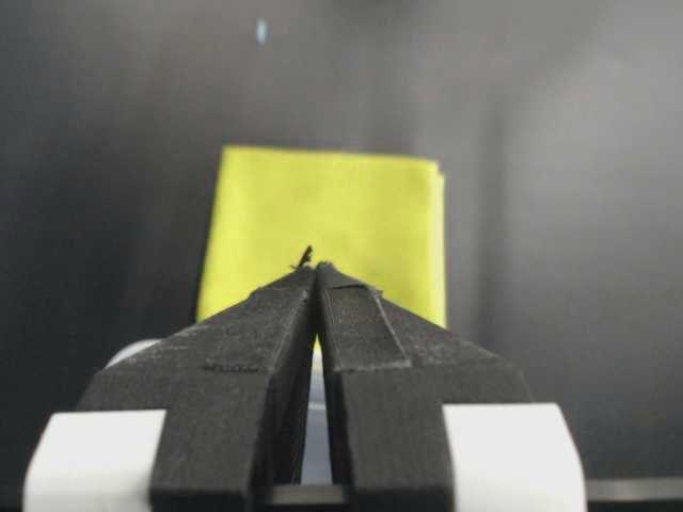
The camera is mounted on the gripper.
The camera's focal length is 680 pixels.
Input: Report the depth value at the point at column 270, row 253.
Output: 16.9 in from the camera.
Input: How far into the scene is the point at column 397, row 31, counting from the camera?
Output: Maybe 20.2 in.
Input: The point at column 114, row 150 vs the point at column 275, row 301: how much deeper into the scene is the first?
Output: About 13.3 in further away.
